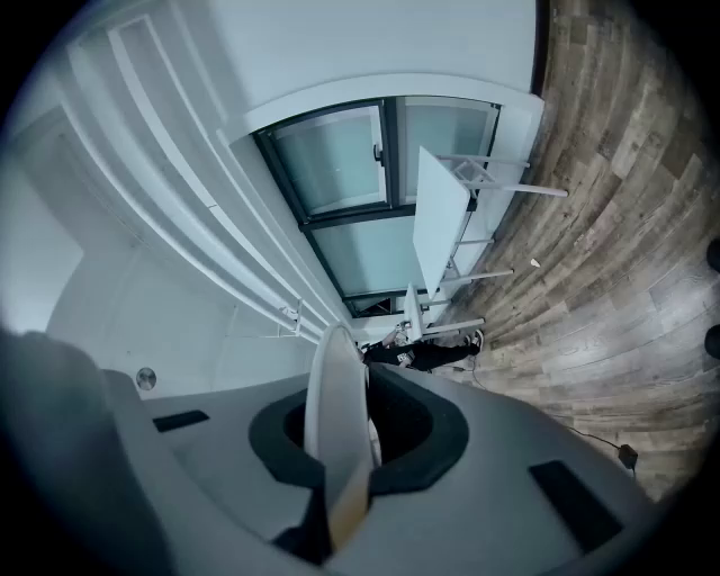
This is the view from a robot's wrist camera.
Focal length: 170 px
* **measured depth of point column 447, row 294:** 8.2 feet
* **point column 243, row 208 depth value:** 3.3 feet
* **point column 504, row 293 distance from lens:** 4.0 feet
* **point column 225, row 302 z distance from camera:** 6.2 feet
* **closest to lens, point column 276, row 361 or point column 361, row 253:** Point column 361, row 253
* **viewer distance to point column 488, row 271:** 4.7 feet
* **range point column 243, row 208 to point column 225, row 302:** 4.9 feet
